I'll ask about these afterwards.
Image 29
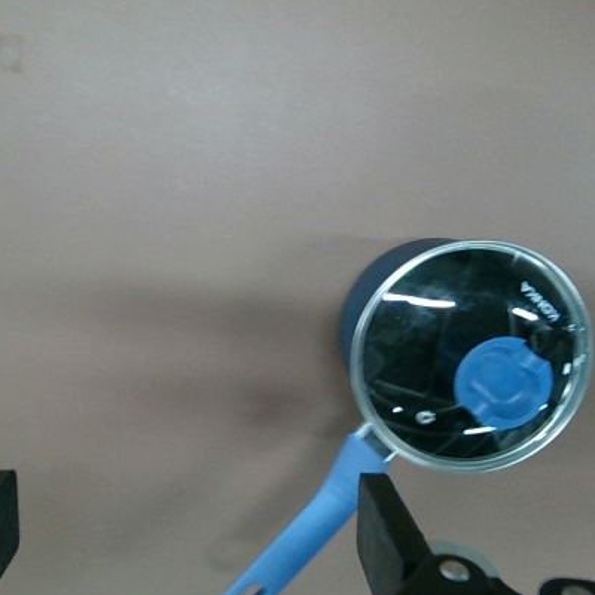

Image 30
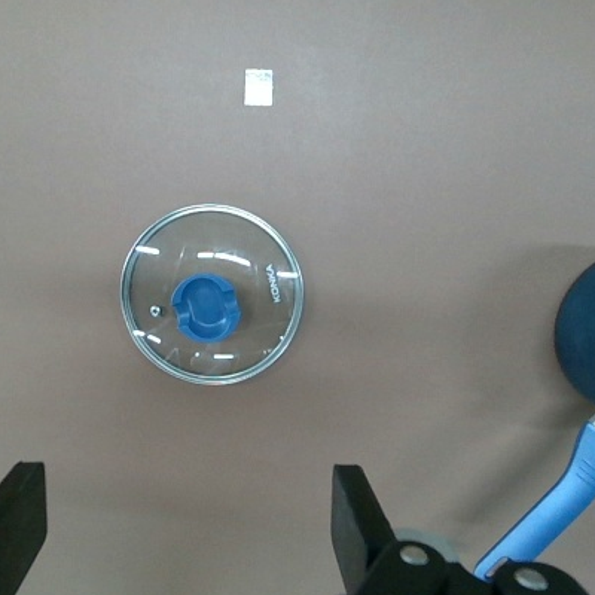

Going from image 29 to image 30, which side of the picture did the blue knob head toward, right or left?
left

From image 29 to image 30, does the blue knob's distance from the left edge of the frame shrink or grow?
shrink

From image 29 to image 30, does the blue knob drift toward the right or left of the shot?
left

